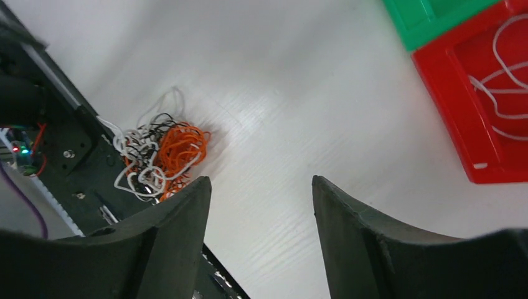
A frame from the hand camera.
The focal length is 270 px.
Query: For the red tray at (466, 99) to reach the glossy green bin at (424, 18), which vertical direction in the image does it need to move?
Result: Up.
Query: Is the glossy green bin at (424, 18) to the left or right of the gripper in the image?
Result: Right.
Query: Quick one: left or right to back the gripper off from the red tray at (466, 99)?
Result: Left.
